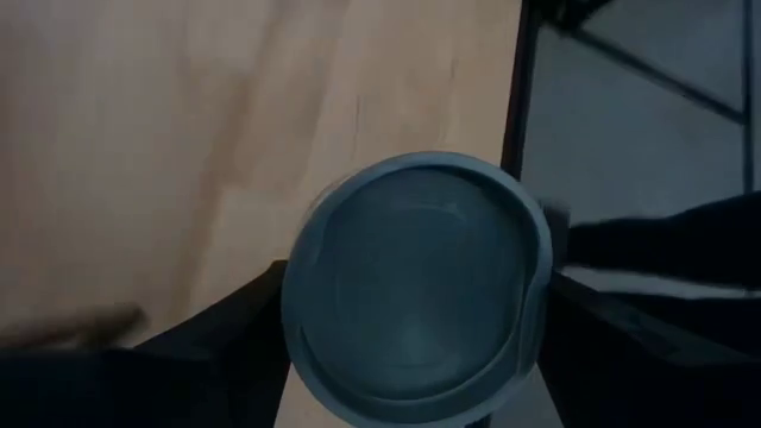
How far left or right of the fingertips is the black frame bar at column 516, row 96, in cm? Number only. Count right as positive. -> +10.4
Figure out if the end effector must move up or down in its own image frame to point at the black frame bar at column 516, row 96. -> up
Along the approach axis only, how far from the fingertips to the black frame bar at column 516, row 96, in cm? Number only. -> 25.0
